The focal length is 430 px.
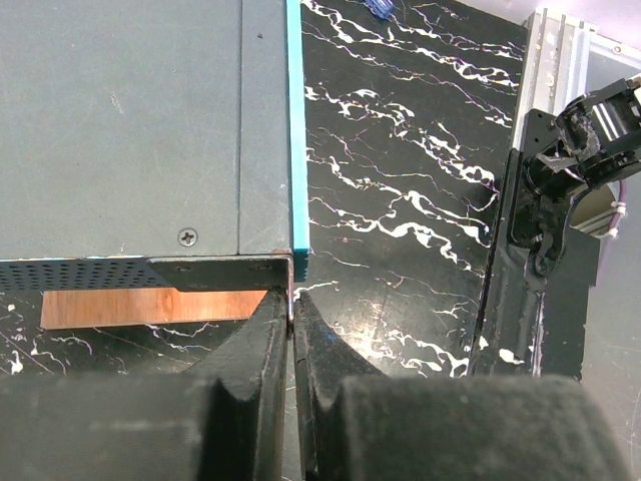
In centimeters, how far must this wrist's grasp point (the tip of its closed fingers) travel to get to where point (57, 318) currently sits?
33.4

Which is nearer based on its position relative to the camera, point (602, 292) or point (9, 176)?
point (9, 176)

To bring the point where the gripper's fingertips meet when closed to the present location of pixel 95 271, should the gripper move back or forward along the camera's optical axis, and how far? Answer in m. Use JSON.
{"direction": "back", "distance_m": 0.023}

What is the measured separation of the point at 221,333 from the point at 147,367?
0.245 ft

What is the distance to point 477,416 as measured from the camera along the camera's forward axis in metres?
0.03

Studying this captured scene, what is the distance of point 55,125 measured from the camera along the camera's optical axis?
12.7 cm

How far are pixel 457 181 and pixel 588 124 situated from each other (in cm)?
14.3

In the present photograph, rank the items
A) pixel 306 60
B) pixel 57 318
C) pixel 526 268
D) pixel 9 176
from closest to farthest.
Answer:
pixel 9 176, pixel 57 318, pixel 526 268, pixel 306 60

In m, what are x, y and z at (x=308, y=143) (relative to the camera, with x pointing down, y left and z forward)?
(-0.113, 0.014, 0.511)

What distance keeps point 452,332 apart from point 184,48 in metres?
0.41

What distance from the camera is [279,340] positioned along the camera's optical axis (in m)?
0.10

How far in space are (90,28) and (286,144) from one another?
0.08 metres

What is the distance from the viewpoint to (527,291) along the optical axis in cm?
50.2

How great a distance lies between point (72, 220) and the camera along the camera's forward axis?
0.12 metres

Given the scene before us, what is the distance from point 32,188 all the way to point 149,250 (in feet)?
0.13

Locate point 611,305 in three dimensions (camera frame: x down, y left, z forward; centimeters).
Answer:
(7.5, -33.9, 51.9)

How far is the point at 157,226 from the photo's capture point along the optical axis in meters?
0.12

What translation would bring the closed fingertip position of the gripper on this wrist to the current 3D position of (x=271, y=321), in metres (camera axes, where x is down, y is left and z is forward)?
(0.001, 0.002, -0.040)

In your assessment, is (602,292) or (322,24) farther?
(322,24)

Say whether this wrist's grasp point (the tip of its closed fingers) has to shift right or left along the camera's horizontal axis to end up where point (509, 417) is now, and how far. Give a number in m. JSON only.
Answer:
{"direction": "right", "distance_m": 0.025}

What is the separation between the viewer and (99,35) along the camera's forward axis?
5.44 inches

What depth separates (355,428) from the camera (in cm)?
3.5

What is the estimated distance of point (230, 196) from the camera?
0.411 feet

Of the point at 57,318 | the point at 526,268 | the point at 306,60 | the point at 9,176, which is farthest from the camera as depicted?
the point at 306,60

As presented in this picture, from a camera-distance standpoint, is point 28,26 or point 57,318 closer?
point 28,26

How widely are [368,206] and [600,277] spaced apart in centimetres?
29.2

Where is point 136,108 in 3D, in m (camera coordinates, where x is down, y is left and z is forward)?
(-0.041, 0.057, 0.131)
